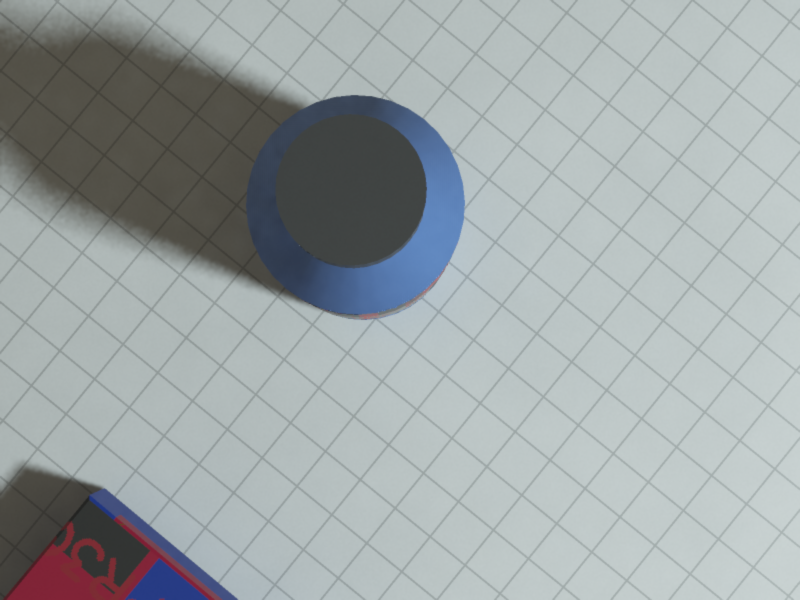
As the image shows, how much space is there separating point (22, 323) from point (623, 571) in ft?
0.554

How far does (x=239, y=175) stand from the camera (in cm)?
50.3

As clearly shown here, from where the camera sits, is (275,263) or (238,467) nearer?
(275,263)

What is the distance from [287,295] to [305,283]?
92 millimetres

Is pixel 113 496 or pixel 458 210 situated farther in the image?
pixel 113 496

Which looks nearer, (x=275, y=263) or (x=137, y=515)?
(x=275, y=263)

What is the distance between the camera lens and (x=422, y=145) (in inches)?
16.02

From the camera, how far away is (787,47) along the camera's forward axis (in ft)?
1.652

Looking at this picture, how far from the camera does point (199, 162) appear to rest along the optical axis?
0.503 metres

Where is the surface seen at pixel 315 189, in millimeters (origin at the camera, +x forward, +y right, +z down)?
(381, -17, -22)

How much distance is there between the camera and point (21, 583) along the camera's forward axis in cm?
47.4

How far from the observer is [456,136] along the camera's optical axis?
50.3 cm

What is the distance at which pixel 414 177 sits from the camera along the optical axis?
38.1cm

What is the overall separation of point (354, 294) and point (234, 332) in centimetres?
9.9

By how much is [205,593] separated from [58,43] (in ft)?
0.486

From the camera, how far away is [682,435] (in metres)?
0.501

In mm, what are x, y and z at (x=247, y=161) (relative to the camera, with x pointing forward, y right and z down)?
(503, -40, -36)
